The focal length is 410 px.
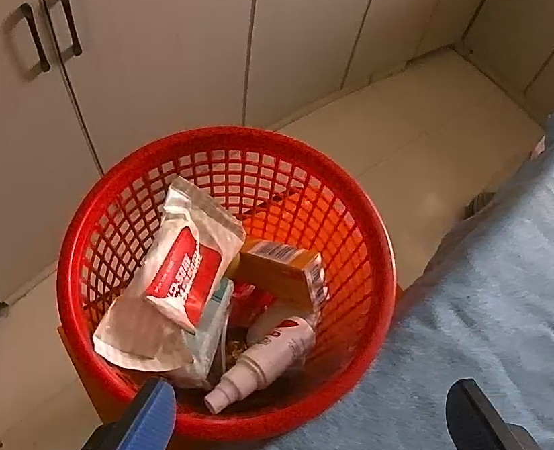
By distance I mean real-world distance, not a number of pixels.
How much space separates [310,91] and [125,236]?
1.00 m

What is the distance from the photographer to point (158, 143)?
0.919 ft

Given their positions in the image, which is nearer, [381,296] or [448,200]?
[381,296]

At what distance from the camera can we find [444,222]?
1.16 meters

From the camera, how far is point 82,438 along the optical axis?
31.10 inches

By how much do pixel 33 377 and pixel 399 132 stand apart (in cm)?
129.7

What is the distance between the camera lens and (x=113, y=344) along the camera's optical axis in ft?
0.75

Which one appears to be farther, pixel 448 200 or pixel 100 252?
pixel 448 200

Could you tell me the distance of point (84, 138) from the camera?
0.73 meters

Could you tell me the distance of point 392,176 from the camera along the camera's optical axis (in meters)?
1.22

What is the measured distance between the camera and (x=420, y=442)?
0.662 ft

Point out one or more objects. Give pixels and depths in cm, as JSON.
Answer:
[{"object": "blue cloth", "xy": [553, 344], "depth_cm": 24.1}, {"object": "small orange box", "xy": [284, 266], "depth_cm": 31.0}, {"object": "red basket", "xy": [226, 278], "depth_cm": 28.6}, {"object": "white spray bottle", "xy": [263, 355], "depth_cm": 27.8}]

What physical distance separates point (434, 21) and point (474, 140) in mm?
463

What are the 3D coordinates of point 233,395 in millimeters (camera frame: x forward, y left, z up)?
(259, 31, -114)

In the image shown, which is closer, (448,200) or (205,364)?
(205,364)

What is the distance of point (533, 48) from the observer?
51.12 inches

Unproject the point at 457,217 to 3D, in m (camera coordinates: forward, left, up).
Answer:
(1.178, -0.550, 0.032)

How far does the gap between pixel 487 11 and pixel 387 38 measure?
0.60m
